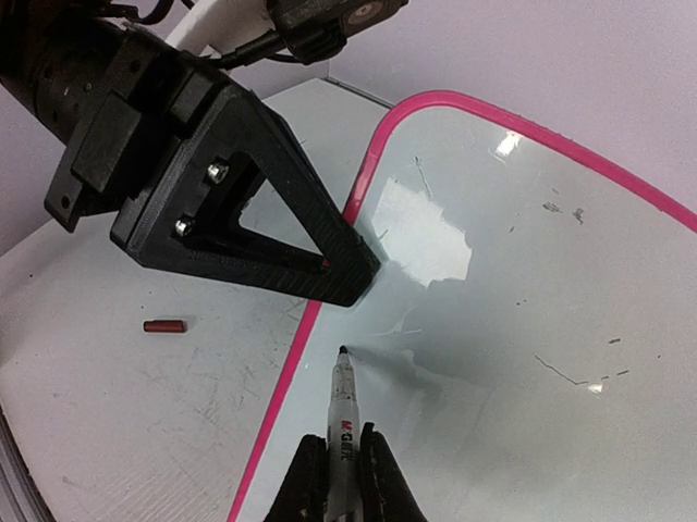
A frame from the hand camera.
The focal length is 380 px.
I'd like to know the distance between the marker @ 342,408 and pixel 636,463. (in meters) Reply in plain English. It's about 0.129 metres.
Checking: how far is pixel 323,220 from pixel 242,288 (meters)? Reply in plain English. Estimated: 0.272 metres.
pixel 242,288 or pixel 60,108 nearer to camera
Reply in plain English. Pixel 60,108 sits closer.
